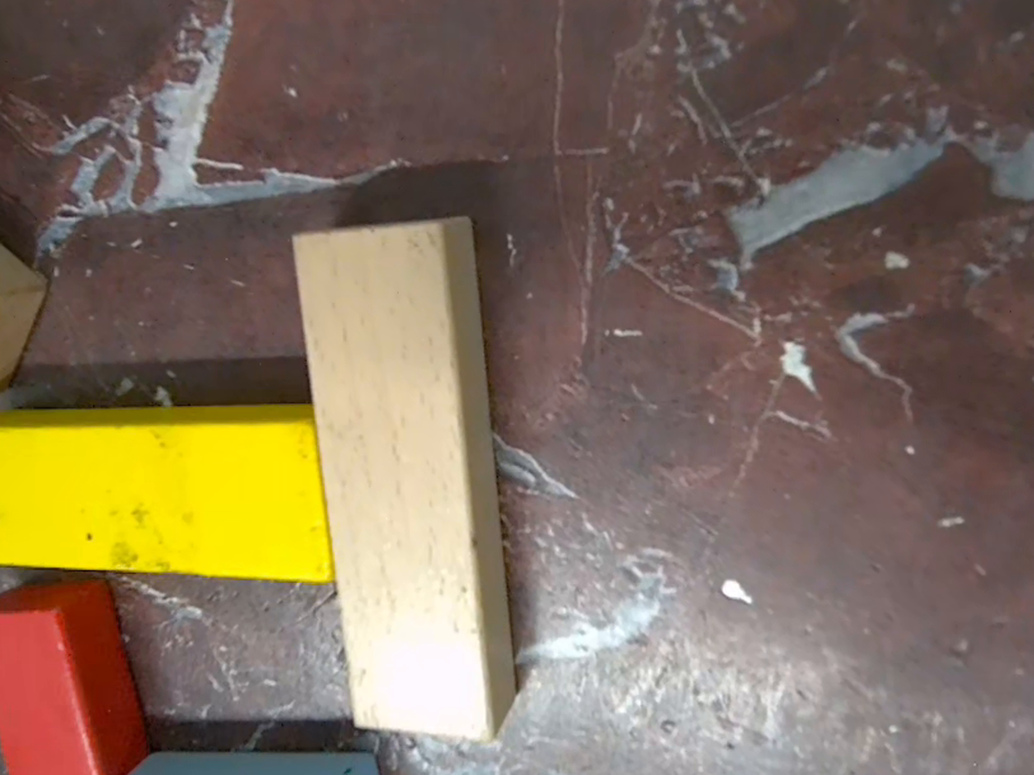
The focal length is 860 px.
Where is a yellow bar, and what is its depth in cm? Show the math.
Location: (169, 488)
Opposite edges: (142, 408), (144, 571)
Apparent size = sqrt((144 - 142)^2 + (571 - 408)^2) = 163 px
True size ≈ 3.2 cm
Distance = focal length * true size / apparent size = 860 * 3.2 / 163 = 16.9 cm
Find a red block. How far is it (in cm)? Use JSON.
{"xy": [42, 636], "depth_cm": 18.9}
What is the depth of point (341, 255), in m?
0.151
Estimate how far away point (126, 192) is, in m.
0.179
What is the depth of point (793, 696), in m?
0.155
